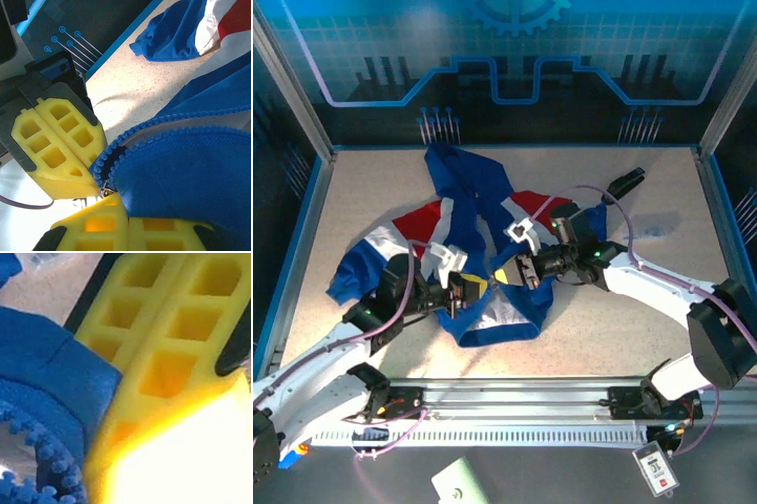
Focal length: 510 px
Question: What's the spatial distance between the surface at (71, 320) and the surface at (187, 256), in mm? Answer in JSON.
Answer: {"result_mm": 30}

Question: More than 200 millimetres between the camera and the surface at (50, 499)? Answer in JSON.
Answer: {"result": false}

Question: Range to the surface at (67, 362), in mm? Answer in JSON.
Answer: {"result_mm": 100}

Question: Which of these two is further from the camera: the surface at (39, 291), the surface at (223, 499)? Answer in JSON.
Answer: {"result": "surface at (39, 291)"}

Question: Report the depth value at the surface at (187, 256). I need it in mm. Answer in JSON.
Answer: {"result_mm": 116}

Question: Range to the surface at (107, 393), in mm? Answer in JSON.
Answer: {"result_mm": 101}

